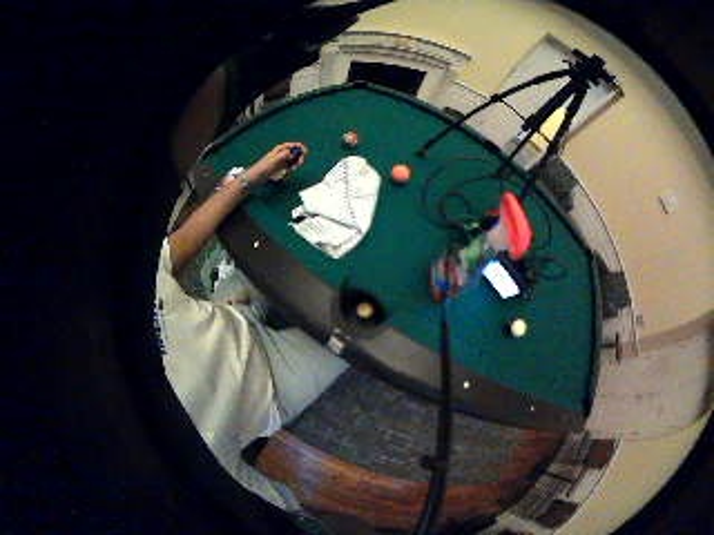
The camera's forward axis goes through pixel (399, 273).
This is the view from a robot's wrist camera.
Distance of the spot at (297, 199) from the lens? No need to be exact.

42 centimeters

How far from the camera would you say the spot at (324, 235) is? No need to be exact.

37 centimeters

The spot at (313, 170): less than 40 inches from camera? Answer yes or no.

yes

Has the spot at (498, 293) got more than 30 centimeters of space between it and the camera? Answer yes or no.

yes

